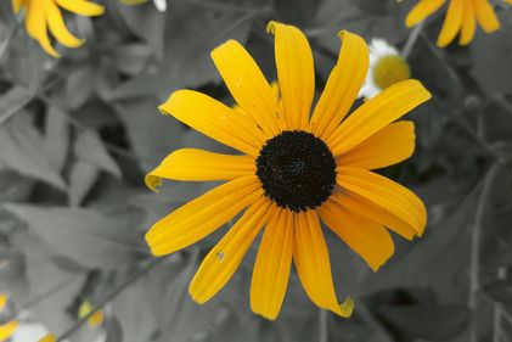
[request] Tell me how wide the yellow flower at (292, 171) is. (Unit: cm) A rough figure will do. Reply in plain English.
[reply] A gripper closing on the yellow flower at (292, 171) needs an opening of about 7 centimetres.
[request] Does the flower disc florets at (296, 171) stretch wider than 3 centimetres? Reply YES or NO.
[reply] NO
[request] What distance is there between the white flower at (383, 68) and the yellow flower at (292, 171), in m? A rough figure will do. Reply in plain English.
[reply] Between the white flower at (383, 68) and the yellow flower at (292, 171), the distance is 0.09 metres.
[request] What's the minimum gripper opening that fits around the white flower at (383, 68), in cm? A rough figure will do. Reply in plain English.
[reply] In reality, the white flower at (383, 68) is 2 centimetres wide.
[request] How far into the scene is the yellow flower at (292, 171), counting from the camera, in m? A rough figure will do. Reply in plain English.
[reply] Seen from the camera, the yellow flower at (292, 171) lies at a depth of 0.22 metres.
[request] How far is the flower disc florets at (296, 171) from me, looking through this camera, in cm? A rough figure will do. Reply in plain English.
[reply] The estimated depth of the flower disc florets at (296, 171) from the camera is 22 centimetres.
